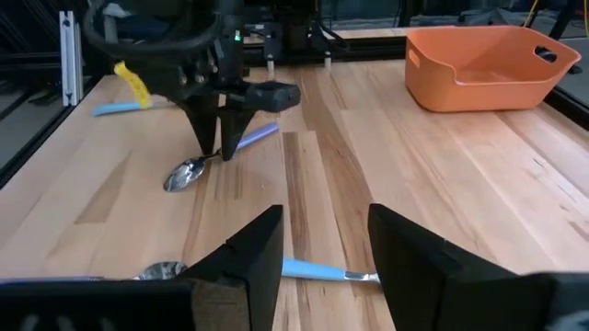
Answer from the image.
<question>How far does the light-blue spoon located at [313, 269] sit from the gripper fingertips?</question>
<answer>149 millimetres.</answer>
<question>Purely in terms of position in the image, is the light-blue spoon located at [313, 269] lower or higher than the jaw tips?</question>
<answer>Lower.</answer>
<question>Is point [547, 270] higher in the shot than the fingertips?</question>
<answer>No.</answer>
